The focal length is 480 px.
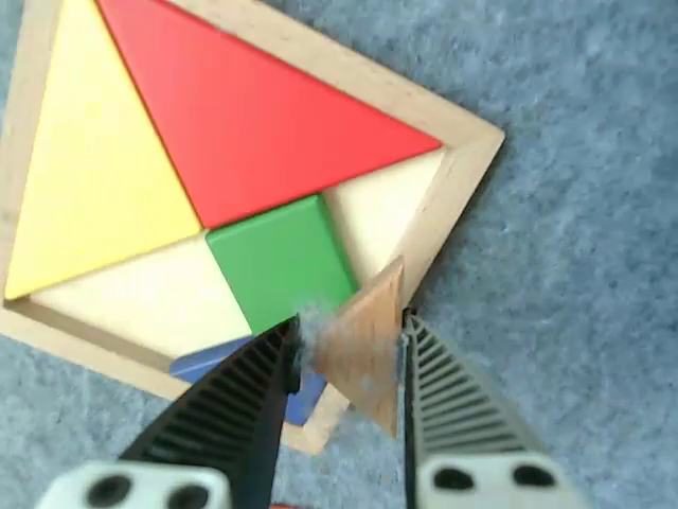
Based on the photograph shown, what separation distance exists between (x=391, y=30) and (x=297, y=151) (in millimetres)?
39

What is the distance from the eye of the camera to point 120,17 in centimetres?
11.6

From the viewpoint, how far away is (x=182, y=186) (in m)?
0.13

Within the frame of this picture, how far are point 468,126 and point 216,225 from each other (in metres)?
0.07

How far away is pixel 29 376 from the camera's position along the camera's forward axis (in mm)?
174

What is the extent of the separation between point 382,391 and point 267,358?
1.24 inches

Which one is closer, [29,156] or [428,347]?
[428,347]

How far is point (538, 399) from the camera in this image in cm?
16.3

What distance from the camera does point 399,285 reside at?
4.60 inches

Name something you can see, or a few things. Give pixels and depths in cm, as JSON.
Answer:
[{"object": "square wooden tray", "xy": [466, 147], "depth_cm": 12.4}, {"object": "green square", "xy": [281, 261], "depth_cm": 13.9}, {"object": "yellow triangle", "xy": [95, 171], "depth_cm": 13.2}, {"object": "red triangle", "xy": [254, 116], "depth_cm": 12.3}]

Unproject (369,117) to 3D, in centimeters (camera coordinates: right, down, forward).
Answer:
(0.8, -3.5, 12.2)

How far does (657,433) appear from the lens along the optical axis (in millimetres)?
165

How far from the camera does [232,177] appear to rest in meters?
0.13

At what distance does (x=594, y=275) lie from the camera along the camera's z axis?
0.14 metres

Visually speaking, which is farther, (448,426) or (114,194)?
(114,194)

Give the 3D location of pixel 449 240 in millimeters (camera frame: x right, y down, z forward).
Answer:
(33, -4, 143)

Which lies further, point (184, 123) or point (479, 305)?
point (479, 305)
